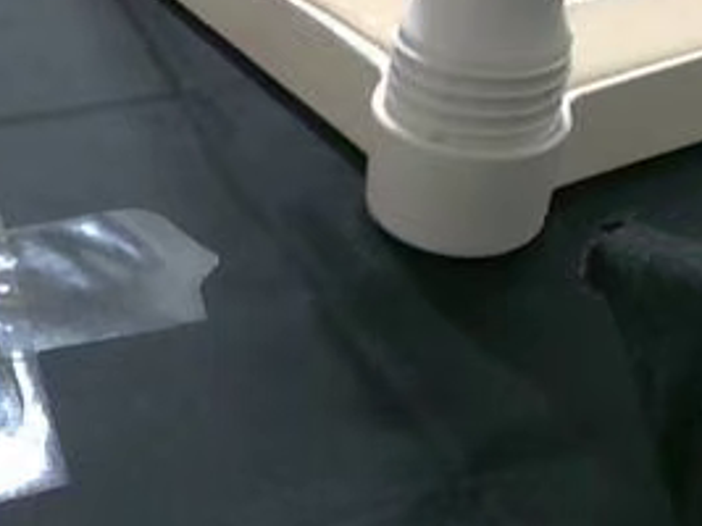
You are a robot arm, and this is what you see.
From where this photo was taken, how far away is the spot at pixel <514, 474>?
0.238m

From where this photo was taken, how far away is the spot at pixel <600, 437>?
0.249m

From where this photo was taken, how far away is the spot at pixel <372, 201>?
0.305m

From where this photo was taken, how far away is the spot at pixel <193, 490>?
0.225m

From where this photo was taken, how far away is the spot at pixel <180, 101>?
0.361m

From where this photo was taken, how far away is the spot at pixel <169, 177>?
0.322m

